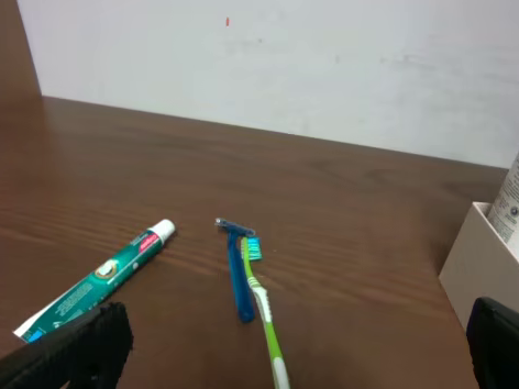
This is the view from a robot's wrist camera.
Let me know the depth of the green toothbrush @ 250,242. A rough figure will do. approx. 36 centimetres
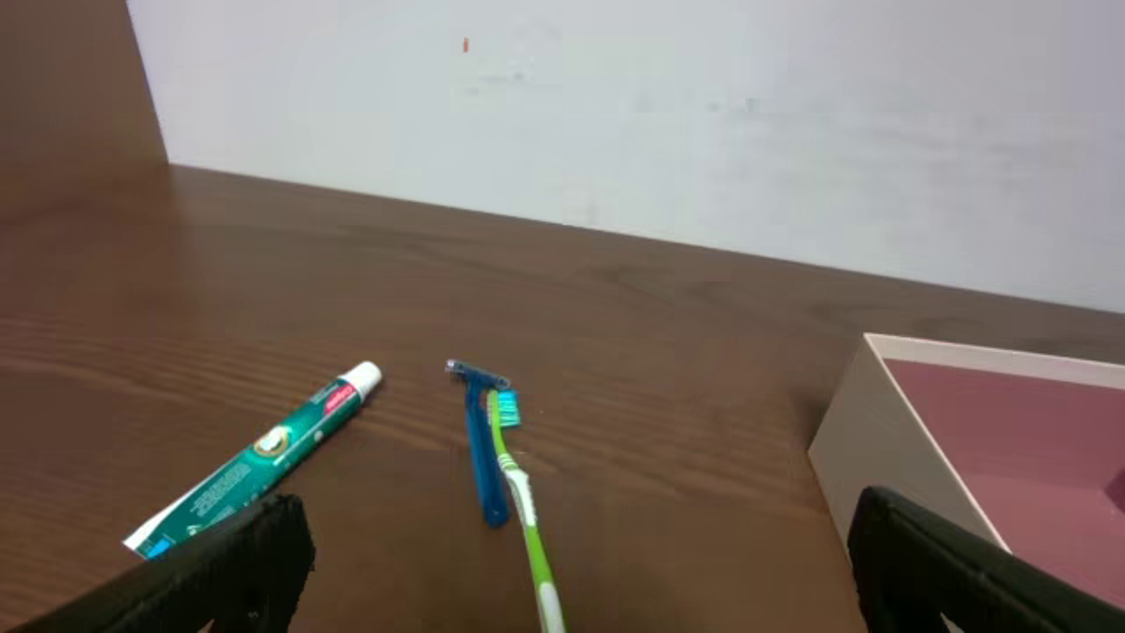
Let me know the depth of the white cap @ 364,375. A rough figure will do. approx. 35 centimetres
